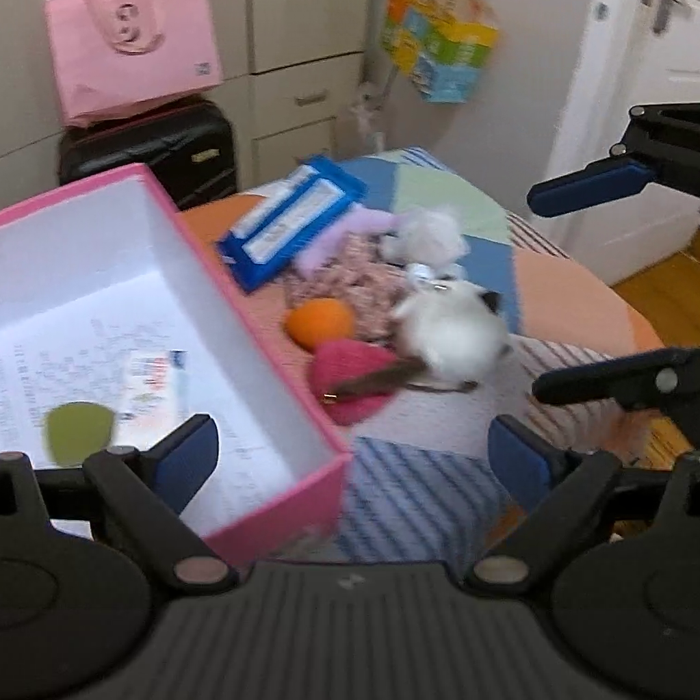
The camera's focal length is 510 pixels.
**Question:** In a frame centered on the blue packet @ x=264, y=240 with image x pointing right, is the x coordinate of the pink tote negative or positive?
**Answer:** negative

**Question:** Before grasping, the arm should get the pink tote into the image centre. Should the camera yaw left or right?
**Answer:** left

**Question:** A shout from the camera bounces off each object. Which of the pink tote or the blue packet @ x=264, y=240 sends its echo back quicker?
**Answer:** the blue packet

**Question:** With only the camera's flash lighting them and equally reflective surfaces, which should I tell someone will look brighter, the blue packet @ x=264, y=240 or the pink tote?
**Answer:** the blue packet

